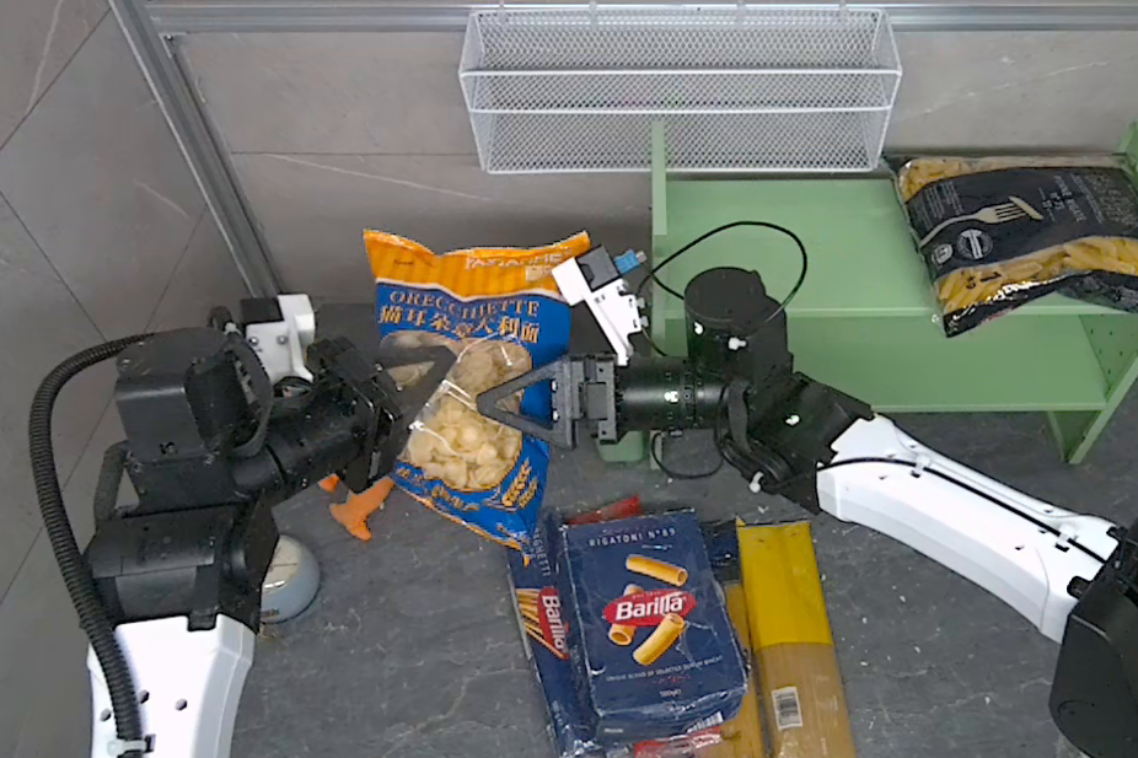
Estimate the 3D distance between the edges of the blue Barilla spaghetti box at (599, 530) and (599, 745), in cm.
20.0
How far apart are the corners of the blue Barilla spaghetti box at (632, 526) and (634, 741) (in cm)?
20.3
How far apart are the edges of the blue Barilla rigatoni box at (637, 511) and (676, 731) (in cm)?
21.2
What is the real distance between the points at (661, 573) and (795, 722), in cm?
18.6
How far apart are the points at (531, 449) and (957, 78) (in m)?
0.668
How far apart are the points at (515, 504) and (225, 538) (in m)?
0.239
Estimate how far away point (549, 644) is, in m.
0.878
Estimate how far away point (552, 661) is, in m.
0.875
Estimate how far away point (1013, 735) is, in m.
0.863
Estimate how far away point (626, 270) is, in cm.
67.5
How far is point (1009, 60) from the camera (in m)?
0.998
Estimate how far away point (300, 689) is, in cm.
89.5
